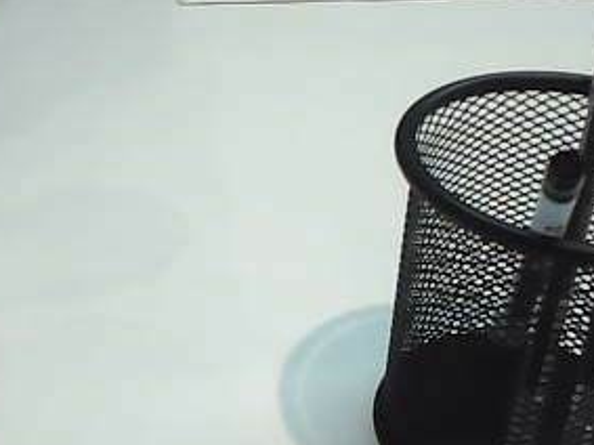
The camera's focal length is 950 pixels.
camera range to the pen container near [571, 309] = 21.6 centimetres
